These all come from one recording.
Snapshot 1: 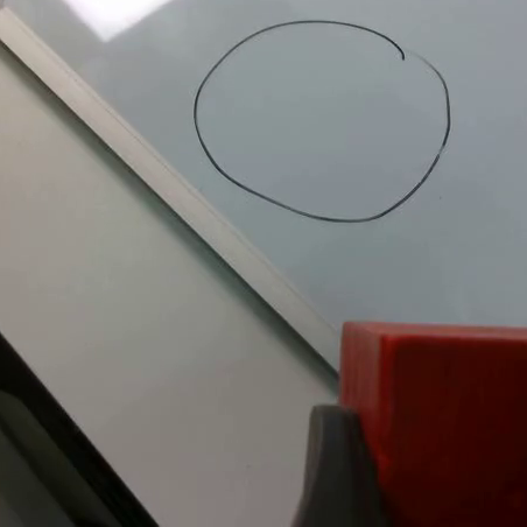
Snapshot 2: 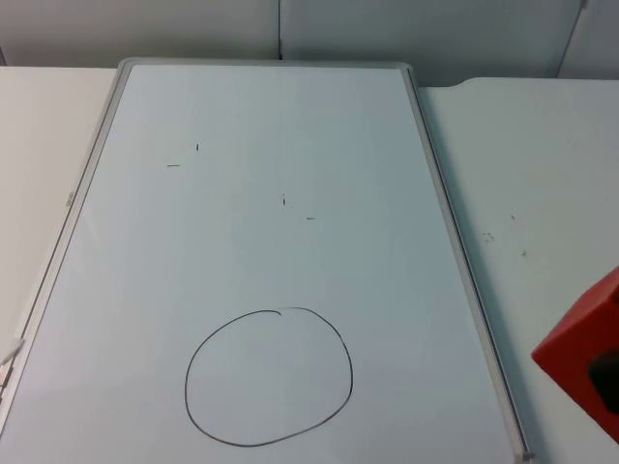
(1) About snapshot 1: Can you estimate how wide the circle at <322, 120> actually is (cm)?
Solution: 13.6 cm
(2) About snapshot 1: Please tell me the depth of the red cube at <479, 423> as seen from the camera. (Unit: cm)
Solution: 11.0 cm
